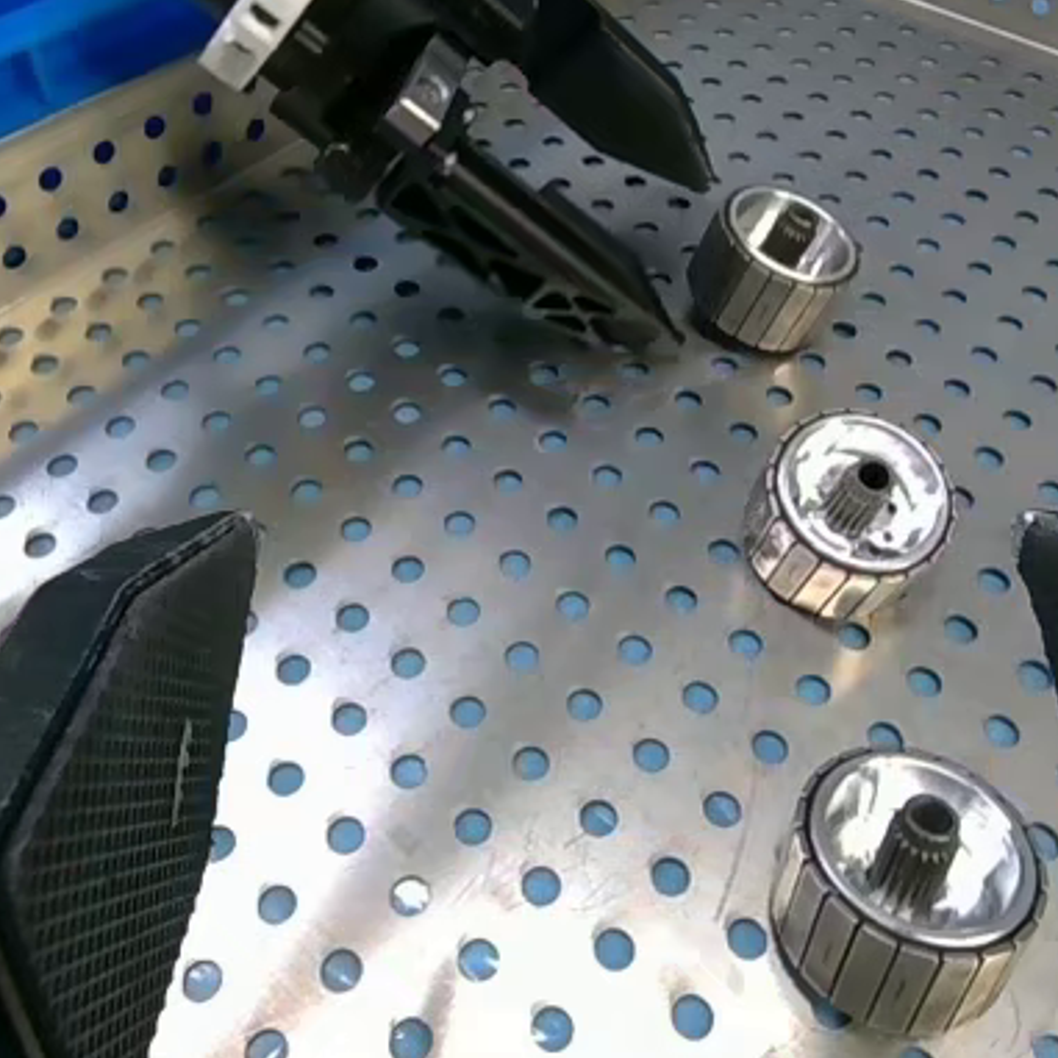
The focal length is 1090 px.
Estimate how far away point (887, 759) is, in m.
0.17
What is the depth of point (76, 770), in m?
0.06
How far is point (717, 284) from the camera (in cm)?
25.9
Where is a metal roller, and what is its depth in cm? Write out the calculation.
Pixel: (906, 903)
Endpoints: (837, 1007), (969, 772)
Span in pixels = √((969 - 837)² + (1007 - 772)²) = 270 px
Real span ≈ 4.0 cm
Depth = focal length × real span / span in pixels = 1090 × 4.0 / 270 = 16.1 cm
